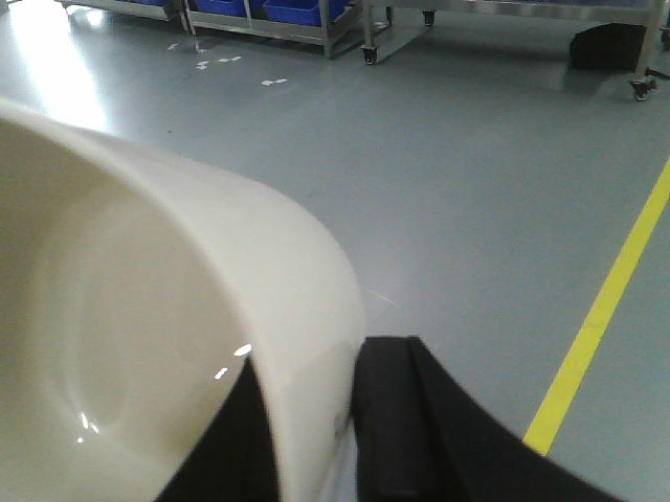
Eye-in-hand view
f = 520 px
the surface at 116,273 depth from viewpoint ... 0.5ft
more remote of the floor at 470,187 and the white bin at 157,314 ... the floor
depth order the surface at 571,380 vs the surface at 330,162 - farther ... the surface at 330,162
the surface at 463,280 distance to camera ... 5.1ft
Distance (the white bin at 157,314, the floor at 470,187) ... 6.1ft
